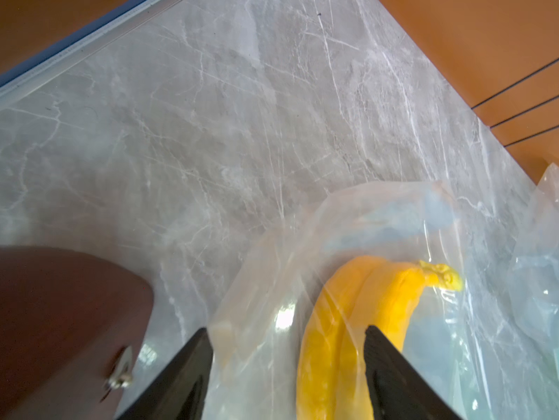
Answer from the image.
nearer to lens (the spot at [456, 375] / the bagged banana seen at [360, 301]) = bagged banana seen at [360, 301]
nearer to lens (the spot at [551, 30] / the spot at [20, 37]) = spot at [20, 37]
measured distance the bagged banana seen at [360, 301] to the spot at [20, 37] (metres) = 0.272
